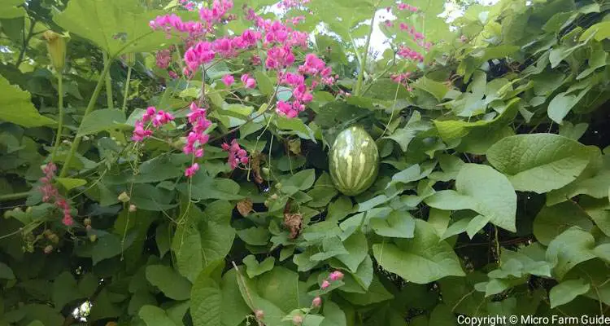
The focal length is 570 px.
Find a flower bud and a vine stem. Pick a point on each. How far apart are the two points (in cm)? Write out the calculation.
Flower bud: at (55, 49), depth ≈ 65.4 cm
Vine stem: at (85, 114), depth ≈ 67.6 cm
Offset across the image ≈ 7.8 cm
Depth offset = 67.6 - 65.4 = 2.2 cm
Total distance = √(offset across the image² + depth offset²) = √(7.8² + 2.2²) = 8.1 cm
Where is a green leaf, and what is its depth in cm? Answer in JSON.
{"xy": [538, 160], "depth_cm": 67.0}
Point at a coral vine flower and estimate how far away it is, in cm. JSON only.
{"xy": [54, 193], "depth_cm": 65.9}
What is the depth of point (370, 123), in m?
0.87
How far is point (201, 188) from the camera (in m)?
0.71
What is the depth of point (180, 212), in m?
0.72
